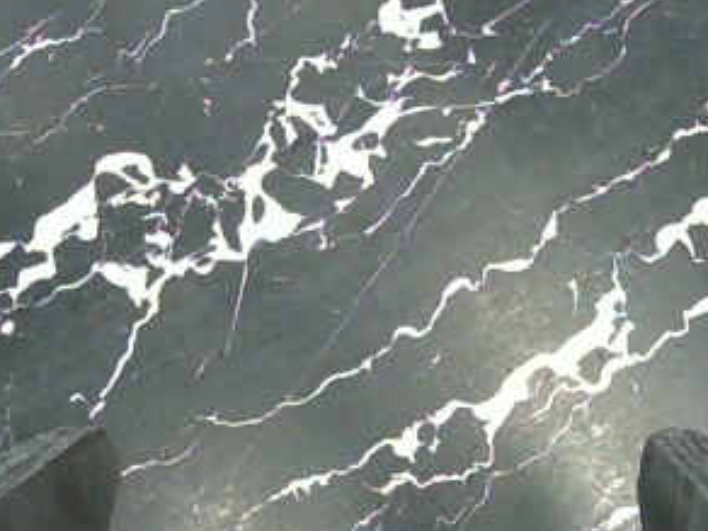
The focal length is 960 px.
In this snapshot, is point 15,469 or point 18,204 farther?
point 18,204

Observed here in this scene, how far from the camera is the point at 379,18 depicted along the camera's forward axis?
0.34 meters

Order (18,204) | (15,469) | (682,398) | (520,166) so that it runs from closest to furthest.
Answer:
1. (15,469)
2. (682,398)
3. (520,166)
4. (18,204)

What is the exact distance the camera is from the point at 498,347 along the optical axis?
30.7cm

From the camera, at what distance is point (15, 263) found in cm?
33.7

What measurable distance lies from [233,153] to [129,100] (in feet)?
0.14

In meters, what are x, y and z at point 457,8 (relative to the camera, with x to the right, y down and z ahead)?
(0.036, -0.088, 0.334)

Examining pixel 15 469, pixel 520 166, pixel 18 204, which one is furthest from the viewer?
pixel 18 204

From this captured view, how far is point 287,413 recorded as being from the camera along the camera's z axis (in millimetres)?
313

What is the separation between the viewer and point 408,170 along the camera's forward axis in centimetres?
32.4

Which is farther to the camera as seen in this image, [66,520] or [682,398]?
[682,398]

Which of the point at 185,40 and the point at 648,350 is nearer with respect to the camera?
the point at 648,350

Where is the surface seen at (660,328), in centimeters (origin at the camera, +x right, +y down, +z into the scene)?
(9.9, 2.0, 30.1)

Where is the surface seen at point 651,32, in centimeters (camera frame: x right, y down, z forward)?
(10.1, -7.8, 32.2)

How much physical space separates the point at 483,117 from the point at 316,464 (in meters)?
0.13

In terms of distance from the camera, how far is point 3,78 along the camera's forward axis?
0.35 m

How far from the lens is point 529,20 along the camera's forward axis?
32.9 centimetres

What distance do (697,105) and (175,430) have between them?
20.4cm

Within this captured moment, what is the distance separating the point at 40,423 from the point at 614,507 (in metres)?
0.19

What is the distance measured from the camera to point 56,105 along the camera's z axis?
347 millimetres

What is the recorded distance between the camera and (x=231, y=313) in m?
0.32

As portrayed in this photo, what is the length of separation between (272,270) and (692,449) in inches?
8.37

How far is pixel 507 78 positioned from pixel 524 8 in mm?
26
